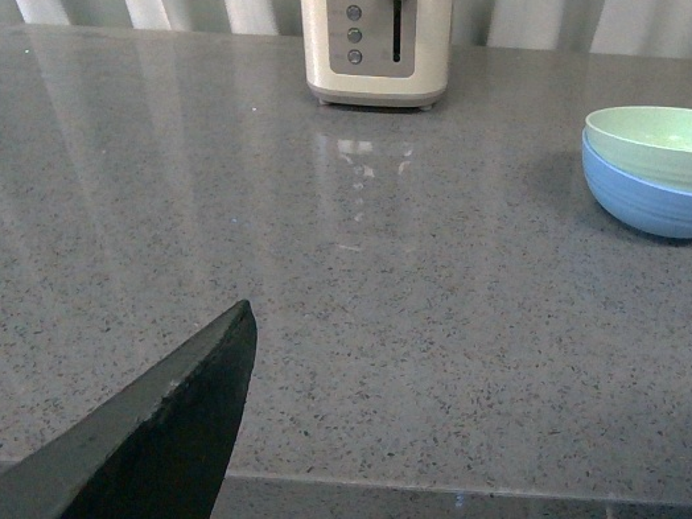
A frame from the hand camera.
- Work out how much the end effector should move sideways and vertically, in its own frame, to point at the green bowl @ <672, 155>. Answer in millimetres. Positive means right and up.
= [146, -62]
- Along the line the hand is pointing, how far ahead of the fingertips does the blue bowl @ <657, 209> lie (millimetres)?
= 223
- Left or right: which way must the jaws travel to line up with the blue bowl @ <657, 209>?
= right
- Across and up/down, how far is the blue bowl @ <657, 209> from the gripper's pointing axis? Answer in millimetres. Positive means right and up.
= [148, -104]
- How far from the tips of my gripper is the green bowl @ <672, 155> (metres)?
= 0.269
